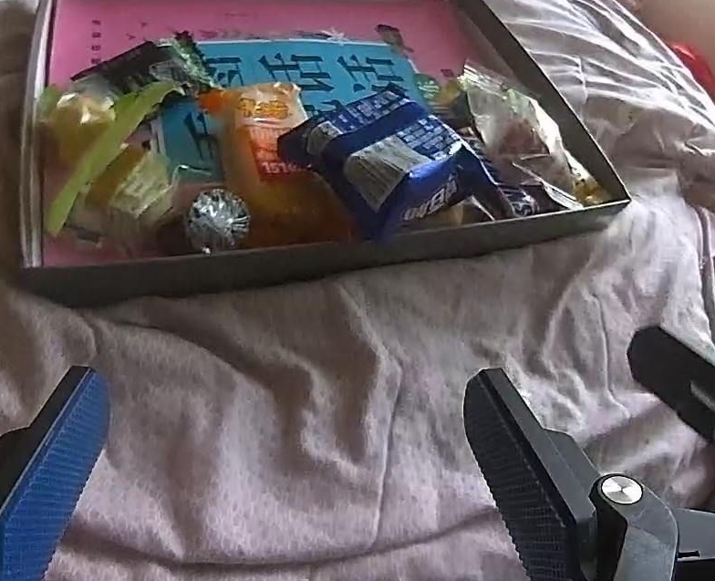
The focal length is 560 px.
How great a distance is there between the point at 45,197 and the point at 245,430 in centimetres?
13.0

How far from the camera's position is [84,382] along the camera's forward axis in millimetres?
103

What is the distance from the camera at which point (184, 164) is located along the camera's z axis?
0.247m

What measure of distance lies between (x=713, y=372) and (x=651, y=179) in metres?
0.307

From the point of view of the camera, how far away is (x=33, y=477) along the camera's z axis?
7.6 cm

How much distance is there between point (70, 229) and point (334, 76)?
18.1cm

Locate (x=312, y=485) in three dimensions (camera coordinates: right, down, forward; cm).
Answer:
(-1.5, 7.0, 19.2)

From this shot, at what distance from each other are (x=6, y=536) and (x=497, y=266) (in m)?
0.238

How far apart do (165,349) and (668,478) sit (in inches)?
9.23

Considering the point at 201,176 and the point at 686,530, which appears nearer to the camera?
the point at 686,530

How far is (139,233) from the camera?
20.3 centimetres

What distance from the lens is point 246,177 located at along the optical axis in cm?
22.7

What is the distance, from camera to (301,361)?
0.218m

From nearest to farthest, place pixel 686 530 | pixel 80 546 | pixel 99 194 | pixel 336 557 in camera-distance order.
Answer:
1. pixel 686 530
2. pixel 80 546
3. pixel 336 557
4. pixel 99 194

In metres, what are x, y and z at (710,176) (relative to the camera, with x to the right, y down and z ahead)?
(0.310, -0.087, 0.413)

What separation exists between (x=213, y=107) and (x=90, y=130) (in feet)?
0.217

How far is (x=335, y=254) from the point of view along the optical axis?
0.219 m

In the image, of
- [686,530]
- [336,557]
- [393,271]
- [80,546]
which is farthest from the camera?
[393,271]

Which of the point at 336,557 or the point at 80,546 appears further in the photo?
the point at 336,557

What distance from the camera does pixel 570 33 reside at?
0.437 metres

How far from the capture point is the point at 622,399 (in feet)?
0.825

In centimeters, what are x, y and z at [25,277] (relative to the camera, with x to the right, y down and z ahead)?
(-11.3, -0.2, 17.0)

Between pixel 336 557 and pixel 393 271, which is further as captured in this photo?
pixel 393 271
